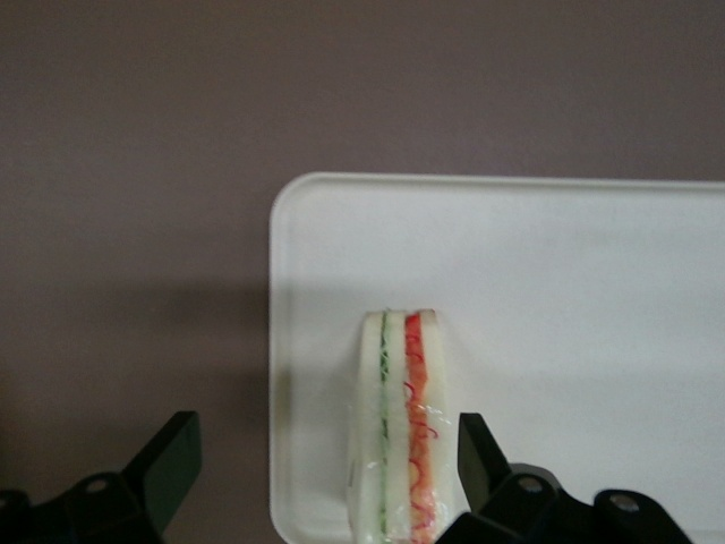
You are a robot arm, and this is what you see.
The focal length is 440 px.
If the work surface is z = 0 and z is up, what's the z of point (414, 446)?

Its height is 84 millimetres.

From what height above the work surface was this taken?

It's 303 millimetres up.

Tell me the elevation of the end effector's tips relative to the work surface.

The drop is 145 millimetres.

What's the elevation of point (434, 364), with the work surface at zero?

Its height is 47 millimetres.

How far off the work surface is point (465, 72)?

It's 0 millimetres up.

